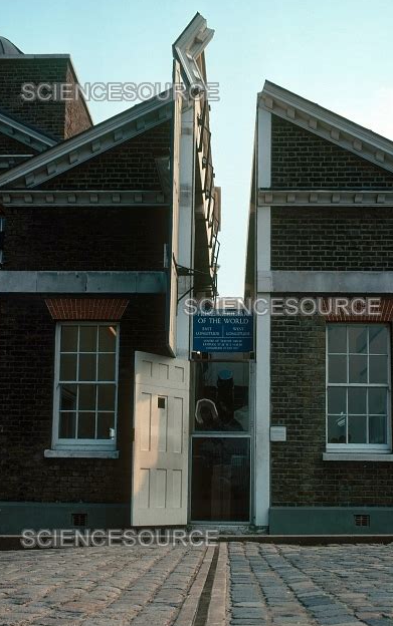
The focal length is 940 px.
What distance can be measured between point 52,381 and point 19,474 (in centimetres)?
153

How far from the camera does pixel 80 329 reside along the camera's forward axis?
15191 mm

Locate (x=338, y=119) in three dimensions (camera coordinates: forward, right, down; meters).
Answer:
(15.17, 2.28, -3.11)

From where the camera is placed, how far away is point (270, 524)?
1414cm

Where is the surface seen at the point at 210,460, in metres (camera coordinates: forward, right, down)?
(14.78, 0.22, 2.33)

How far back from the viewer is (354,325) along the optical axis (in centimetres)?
1490

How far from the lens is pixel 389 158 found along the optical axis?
1515cm

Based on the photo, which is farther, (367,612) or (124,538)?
(124,538)

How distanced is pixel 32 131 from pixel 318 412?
879cm

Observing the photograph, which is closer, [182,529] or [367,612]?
[367,612]

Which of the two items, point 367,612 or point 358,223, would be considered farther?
point 358,223

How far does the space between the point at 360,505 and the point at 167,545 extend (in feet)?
10.8

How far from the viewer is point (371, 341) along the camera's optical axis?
48.7 feet

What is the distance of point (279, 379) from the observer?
14.6m

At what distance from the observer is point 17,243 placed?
1537 cm

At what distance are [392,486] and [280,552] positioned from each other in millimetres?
3716

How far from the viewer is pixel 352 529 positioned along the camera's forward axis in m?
14.2

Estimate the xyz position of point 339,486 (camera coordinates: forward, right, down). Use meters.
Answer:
(14.33, 2.17, 2.63)

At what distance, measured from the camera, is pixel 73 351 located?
596 inches

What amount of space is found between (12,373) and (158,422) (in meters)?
2.64

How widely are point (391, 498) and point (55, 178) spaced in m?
7.41
